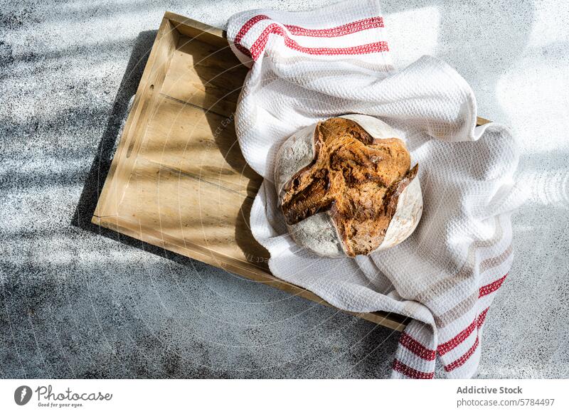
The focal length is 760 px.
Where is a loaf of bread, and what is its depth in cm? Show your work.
Location: (347, 187)
Edges: (279, 151), (418, 221)
Size in the image = sqrt((418 - 279)^2 + (221 - 151)^2) = 156 px
True size: about 22.0 cm
Distance = focal length * true size / size in the image = 760 * 22.0 / 156 = 107.2 cm
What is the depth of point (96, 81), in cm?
123.6
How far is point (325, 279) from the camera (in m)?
1.136
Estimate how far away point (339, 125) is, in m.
1.079
